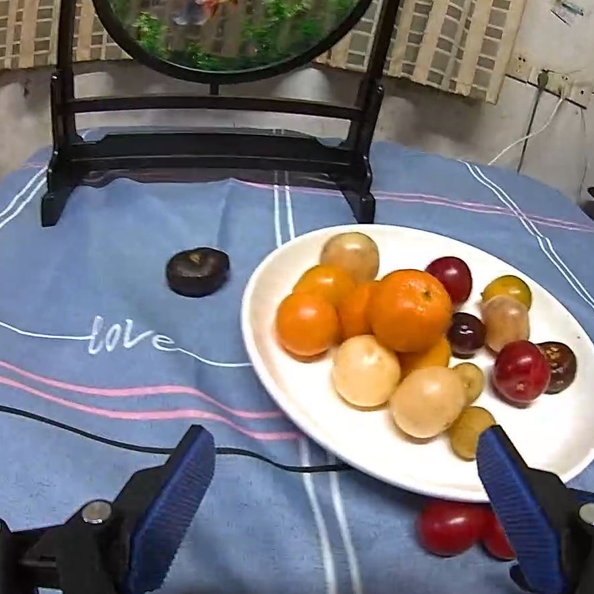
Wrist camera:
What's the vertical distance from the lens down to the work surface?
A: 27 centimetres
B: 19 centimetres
B

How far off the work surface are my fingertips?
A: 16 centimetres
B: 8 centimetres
B

